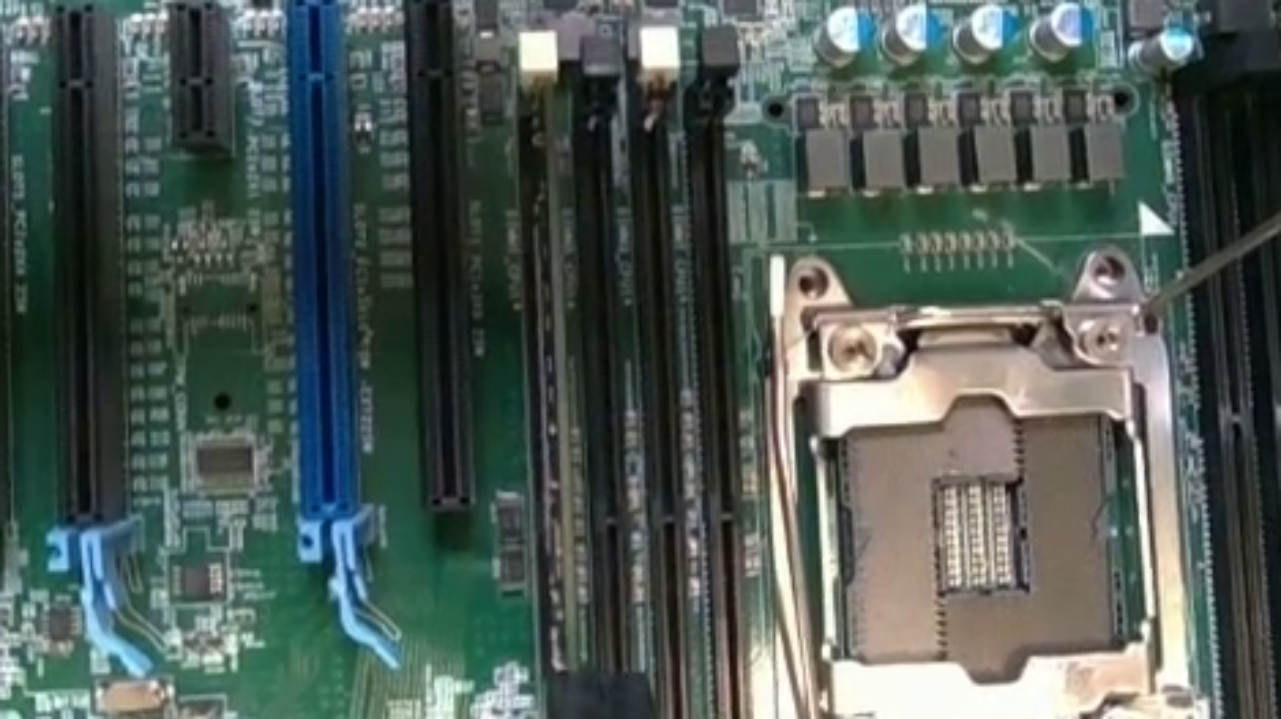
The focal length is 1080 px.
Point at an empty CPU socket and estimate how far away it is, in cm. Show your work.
Position in the image: (979, 534)
Edges: (819, 551), (1181, 518)
Size in the image = sqrt((1181 - 819)**2 + (551 - 518)**2) = 364 px
Real size ~ 6.8 cm
Depth = focal length * real size / size in the image = 1080 * 6.8 / 364 = 20.2 cm
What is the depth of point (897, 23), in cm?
19.2
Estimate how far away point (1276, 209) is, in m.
0.198
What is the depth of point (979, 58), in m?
0.198
